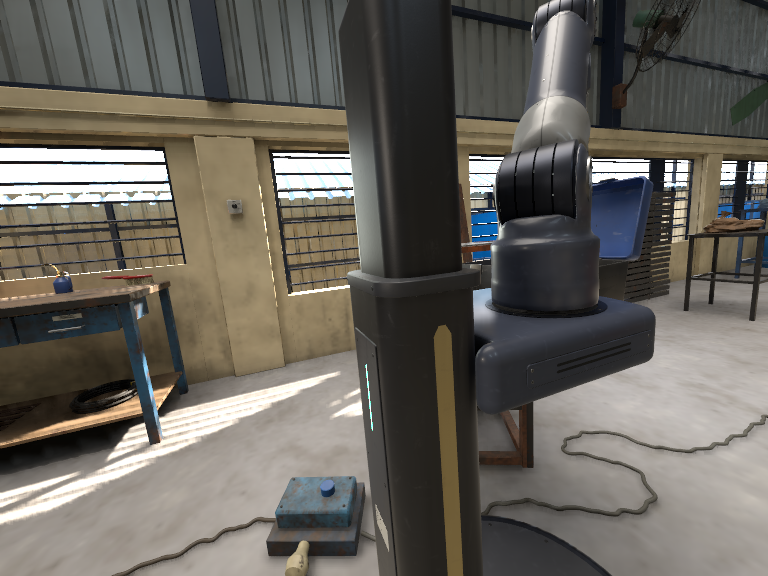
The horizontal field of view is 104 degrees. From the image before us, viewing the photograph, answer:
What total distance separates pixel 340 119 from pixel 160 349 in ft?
7.595

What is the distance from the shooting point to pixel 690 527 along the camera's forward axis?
992 mm

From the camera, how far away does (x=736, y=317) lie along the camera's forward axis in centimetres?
287.7

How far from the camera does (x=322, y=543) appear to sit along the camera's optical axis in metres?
0.989

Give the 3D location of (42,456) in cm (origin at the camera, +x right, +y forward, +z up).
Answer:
(-186.7, 165.2, -92.1)

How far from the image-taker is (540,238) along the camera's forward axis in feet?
1.292

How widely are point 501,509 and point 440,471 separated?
3.494 ft

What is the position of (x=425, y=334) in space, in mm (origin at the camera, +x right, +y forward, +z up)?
(41, 300, -46)

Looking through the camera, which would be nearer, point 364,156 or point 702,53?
point 364,156

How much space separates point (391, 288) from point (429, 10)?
0.258 metres

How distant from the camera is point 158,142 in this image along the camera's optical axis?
7.047 ft

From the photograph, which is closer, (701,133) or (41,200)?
(41,200)

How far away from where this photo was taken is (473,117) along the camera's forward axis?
3058 mm

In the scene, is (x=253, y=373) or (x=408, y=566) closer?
(x=408, y=566)

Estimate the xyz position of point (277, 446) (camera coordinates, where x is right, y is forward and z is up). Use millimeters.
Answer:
(-554, 1570, -824)

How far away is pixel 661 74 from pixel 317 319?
555.7cm

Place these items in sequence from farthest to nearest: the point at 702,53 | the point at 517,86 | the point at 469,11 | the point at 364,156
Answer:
the point at 702,53, the point at 517,86, the point at 469,11, the point at 364,156

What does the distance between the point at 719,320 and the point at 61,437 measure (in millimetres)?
5227

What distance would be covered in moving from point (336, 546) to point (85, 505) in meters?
1.165

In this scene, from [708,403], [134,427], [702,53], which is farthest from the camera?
[702,53]

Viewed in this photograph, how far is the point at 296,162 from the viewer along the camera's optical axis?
622.4 centimetres

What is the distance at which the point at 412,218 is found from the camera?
296 millimetres

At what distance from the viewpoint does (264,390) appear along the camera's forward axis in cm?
220.3
